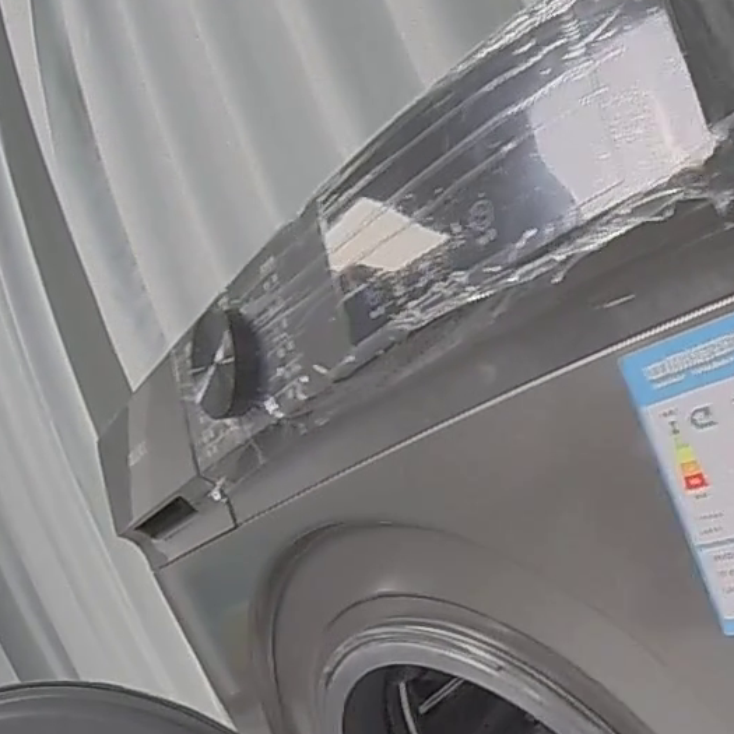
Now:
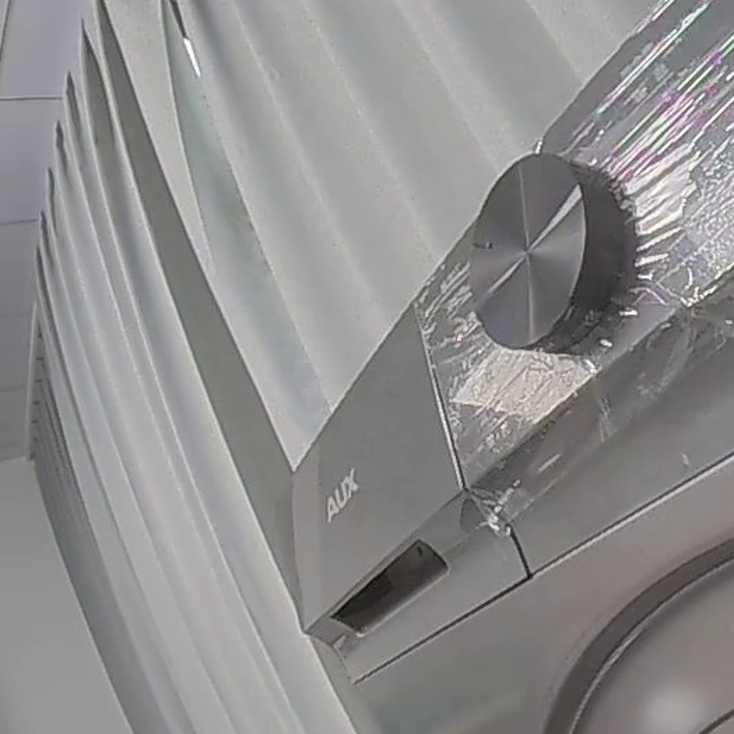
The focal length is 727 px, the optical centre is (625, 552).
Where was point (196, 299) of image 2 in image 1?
[40, 182]
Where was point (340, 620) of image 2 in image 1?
[141, 531]
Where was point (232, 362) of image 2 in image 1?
[72, 246]
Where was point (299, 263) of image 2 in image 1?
[137, 161]
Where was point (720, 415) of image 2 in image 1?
[306, 466]
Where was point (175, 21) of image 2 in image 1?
out of view
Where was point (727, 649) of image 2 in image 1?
[333, 578]
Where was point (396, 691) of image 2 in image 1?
[177, 580]
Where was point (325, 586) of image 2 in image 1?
[129, 509]
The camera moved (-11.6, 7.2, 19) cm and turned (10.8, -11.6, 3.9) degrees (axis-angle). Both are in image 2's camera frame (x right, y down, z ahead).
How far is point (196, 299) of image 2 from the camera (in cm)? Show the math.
Match in image 1: (40, 182)
Lens distortion: too large to triangulate
Estimated depth ≈ 131.1 cm
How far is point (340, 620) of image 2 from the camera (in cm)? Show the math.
Match in image 1: (141, 531)
Lens distortion: too large to triangulate
Estimated depth ≈ 38.2 cm
